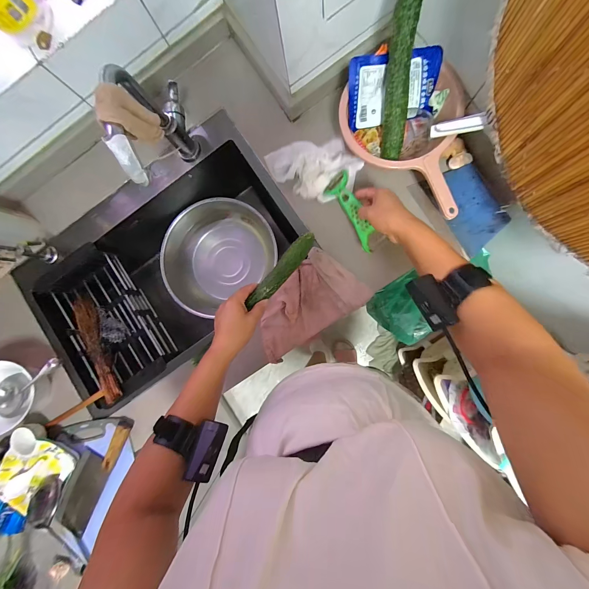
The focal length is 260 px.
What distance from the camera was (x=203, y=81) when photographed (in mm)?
642

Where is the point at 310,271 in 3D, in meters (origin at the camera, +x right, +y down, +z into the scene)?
(0.036, -0.050, 0.571)

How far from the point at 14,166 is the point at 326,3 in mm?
746

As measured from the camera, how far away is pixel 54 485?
23.18 inches

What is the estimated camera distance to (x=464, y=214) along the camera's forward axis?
1.764 ft

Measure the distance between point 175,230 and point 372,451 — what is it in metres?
0.708

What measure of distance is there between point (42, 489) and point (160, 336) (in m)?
0.418

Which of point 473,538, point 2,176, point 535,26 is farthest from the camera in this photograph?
point 2,176

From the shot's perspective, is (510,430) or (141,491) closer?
(510,430)

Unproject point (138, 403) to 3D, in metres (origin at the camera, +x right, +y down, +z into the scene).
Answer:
(-0.370, 0.259, 0.627)

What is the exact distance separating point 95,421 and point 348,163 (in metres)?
0.840

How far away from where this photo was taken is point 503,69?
35.1 cm

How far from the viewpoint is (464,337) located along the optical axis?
12.76 inches

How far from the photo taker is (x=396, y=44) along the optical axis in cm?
43.5

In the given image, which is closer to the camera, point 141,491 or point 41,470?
point 141,491

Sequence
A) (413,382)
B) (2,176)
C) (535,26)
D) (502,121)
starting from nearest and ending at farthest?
(535,26)
(502,121)
(2,176)
(413,382)

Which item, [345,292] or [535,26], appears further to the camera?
[345,292]

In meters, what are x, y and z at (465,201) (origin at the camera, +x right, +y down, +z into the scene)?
(0.348, -0.189, 0.537)

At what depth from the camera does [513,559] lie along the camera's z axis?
15.2cm

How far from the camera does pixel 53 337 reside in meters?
0.666

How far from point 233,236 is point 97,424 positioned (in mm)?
586

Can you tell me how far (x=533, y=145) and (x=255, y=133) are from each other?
2.232 ft

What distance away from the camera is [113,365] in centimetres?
66.5
